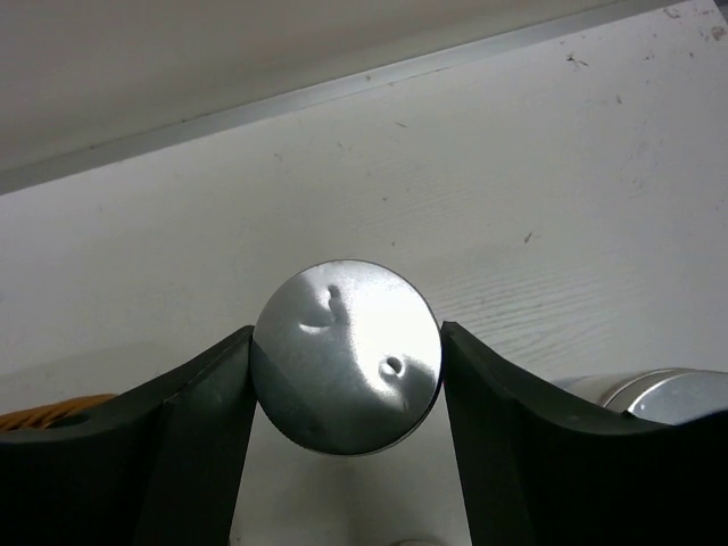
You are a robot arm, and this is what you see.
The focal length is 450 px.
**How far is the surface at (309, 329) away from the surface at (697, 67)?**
35.0 centimetres

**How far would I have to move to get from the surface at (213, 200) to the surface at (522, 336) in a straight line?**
22.6 centimetres

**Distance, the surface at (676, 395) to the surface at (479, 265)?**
17.1 centimetres

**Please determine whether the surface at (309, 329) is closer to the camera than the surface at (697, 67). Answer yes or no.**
yes

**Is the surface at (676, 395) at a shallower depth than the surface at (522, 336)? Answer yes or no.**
yes

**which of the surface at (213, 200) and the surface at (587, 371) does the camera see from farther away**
the surface at (213, 200)

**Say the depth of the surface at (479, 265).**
28.7 centimetres

